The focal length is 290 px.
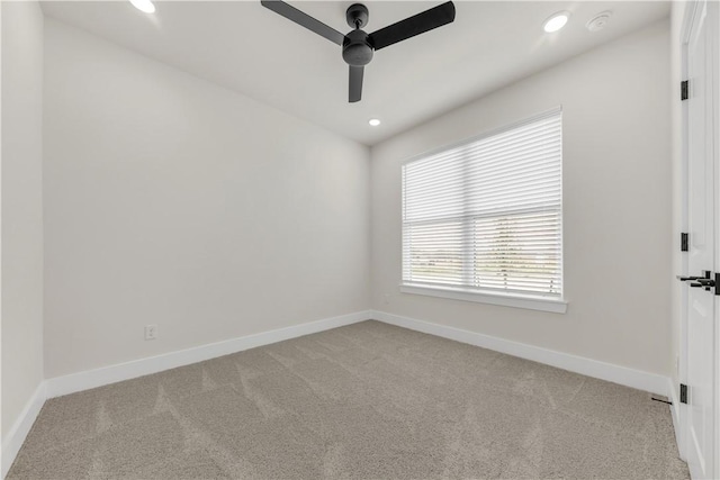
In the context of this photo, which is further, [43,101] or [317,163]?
[317,163]

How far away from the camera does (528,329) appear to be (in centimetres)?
278

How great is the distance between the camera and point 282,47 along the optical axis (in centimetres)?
239

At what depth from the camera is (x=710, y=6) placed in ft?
3.69

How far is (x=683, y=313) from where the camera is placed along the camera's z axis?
60.7 inches

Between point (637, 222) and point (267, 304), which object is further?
point (267, 304)

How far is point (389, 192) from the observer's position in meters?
4.27

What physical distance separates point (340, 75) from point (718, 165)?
102 inches

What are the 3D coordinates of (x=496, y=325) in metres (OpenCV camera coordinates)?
(1.41, 0.88, 3.02)

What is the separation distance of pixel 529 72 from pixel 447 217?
5.33 feet

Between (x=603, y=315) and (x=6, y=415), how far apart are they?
151 inches

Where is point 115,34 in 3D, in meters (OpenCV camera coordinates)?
(-1.91, -1.61, 2.29)

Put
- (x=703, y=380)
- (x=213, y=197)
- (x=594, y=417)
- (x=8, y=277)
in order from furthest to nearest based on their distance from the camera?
(x=213, y=197) > (x=594, y=417) > (x=8, y=277) > (x=703, y=380)

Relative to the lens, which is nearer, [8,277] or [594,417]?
[8,277]

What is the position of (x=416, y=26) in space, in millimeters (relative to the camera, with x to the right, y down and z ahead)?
(352, -1325, 1816)

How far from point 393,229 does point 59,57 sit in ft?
11.8

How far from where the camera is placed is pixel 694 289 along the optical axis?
1.40 meters

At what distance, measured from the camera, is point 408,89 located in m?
2.99

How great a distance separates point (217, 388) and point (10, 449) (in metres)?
1.02

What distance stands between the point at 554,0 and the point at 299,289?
343cm

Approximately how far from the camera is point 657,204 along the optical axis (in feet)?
7.02

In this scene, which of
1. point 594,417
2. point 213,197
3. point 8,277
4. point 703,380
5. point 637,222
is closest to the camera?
point 703,380

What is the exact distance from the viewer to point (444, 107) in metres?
3.37
